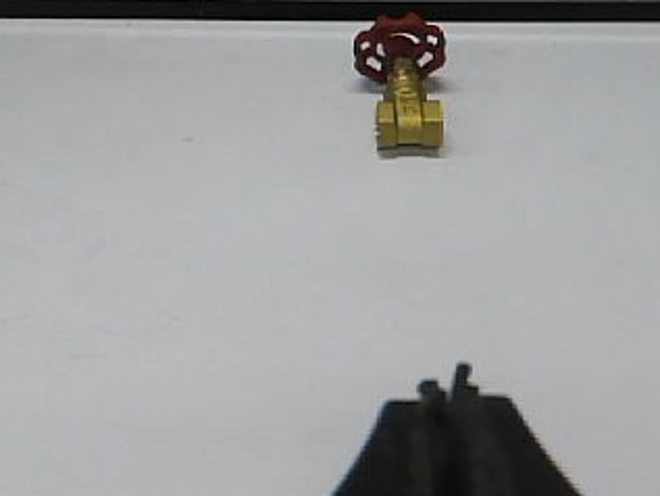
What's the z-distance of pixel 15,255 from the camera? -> Looks like 483 mm.
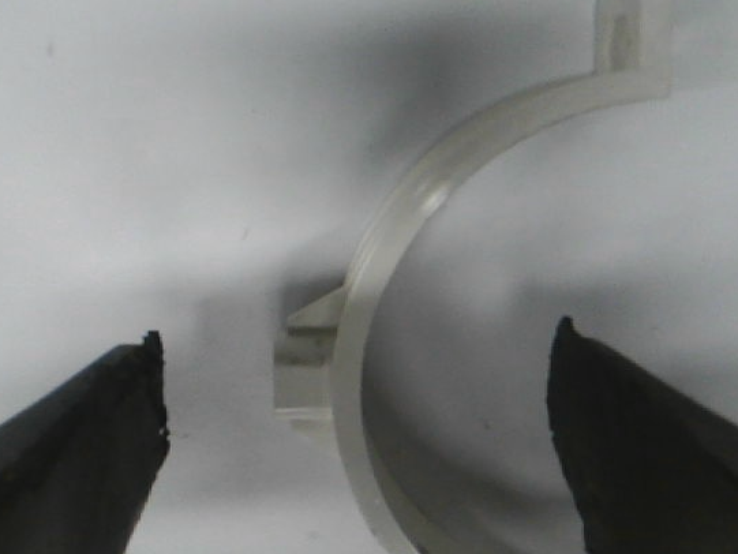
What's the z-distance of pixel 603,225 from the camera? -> Looks like 146 mm.
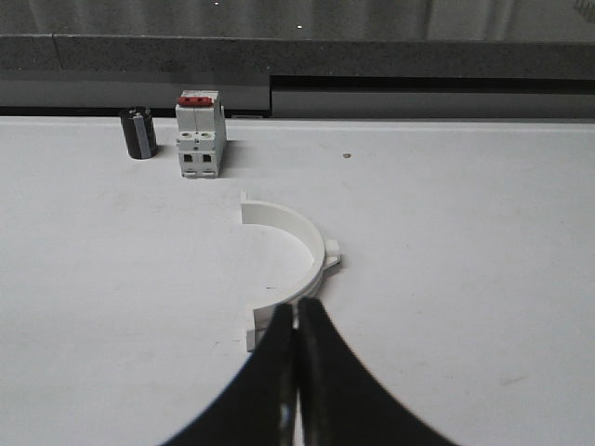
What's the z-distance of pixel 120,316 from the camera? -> Looks like 307 mm.
